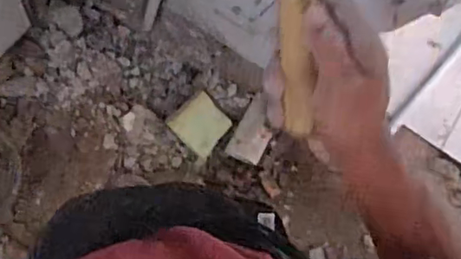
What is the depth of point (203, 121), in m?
1.396
